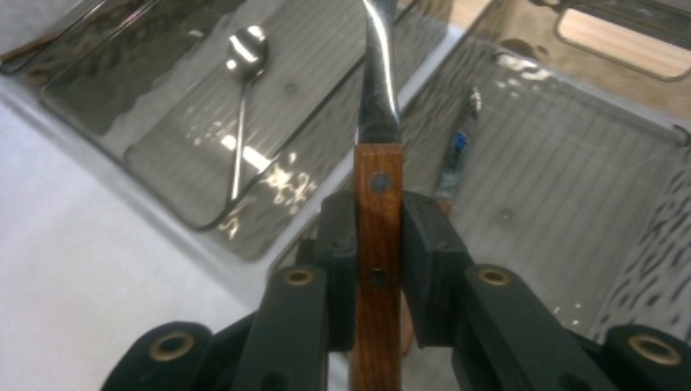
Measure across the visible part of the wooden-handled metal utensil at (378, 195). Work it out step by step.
True size: about 1.1 cm
Endpoints: (354, 195), (402, 195)
Apparent size = 402 - 354 = 48 px
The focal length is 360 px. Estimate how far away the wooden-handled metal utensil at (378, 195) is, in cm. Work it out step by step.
Distance = focal length * true size / apparent size = 360 * 1.1 / 48 = 8.3 cm
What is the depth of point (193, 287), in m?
0.237
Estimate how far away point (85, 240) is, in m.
0.258
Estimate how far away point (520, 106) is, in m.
0.271
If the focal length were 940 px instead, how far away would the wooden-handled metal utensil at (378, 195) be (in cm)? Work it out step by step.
Distance = focal length * true size / apparent size = 940 * 1.1 / 48 = 21.5 cm
